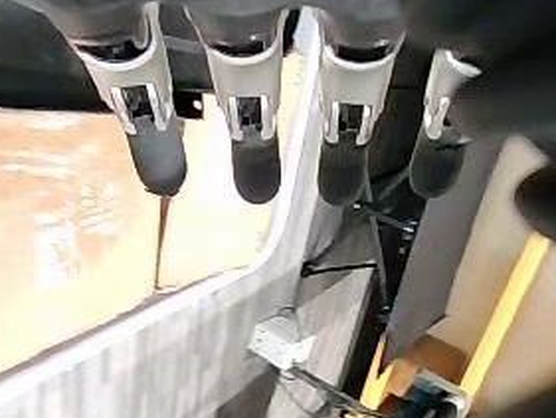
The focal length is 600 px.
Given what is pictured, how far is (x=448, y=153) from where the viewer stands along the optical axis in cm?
14.4

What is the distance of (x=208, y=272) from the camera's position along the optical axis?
592 mm

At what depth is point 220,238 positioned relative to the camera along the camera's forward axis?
599 millimetres

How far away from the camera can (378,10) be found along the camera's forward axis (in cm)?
9.7

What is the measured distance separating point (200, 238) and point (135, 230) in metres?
0.103

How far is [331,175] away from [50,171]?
0.272 meters

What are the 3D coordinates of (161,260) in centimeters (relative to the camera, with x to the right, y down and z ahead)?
(-10.0, 4.5, 51.7)

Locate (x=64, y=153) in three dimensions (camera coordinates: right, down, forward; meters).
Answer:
(-0.133, -0.033, 0.387)

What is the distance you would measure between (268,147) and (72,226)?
0.959 ft

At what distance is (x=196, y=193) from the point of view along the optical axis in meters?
0.528

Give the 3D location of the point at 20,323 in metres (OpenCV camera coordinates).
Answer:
(-0.175, 0.079, 0.404)

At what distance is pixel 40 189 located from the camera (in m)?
0.382

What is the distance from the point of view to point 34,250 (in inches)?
15.54

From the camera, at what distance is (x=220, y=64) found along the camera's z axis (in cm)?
12.9

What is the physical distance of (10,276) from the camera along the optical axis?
15.19 inches
